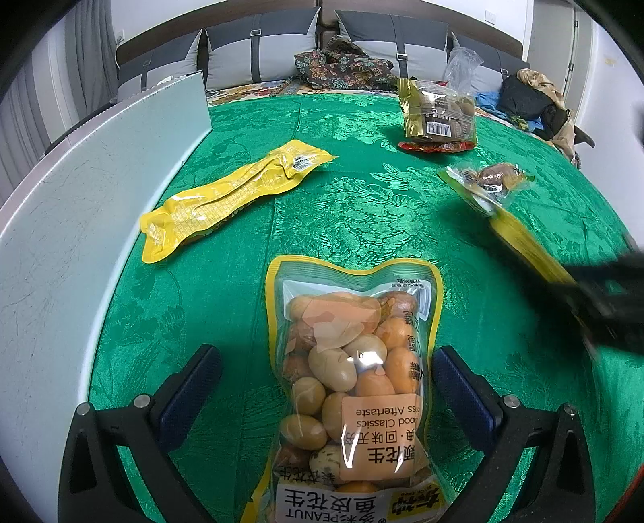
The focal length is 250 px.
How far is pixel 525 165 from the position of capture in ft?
0.880

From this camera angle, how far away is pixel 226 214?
0.497ft

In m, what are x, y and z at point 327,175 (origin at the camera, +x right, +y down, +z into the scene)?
(0.002, -0.088, 0.204)

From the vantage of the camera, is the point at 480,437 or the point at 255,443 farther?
the point at 255,443

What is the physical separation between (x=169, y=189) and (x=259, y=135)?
13.4cm

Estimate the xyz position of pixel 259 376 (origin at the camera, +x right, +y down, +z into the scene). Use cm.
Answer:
(-3.1, 4.7, 10.7)

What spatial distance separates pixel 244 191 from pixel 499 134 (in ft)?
1.632

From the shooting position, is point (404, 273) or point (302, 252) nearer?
point (404, 273)

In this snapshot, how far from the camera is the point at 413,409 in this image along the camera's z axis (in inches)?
2.88

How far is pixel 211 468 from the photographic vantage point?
7.8cm

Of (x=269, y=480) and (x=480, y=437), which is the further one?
(x=269, y=480)

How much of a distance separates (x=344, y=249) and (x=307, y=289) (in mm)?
46

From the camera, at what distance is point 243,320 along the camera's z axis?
0.124m

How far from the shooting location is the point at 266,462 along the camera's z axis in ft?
0.271

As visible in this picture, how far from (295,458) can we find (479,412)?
6.3 cm

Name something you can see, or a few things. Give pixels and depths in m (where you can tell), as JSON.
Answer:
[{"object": "pale grey board", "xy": [81, 201]}, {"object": "small clear-wrapped snack", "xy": [491, 179]}, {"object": "patterned cloth", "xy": [342, 64], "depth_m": 0.692}, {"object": "long yellow pack", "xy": [234, 197], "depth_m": 0.159}, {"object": "clear peanut bag", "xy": [354, 382]}, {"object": "green cloth", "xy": [362, 209], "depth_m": 0.176}]

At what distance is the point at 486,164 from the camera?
242 mm

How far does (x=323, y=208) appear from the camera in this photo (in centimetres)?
17.5
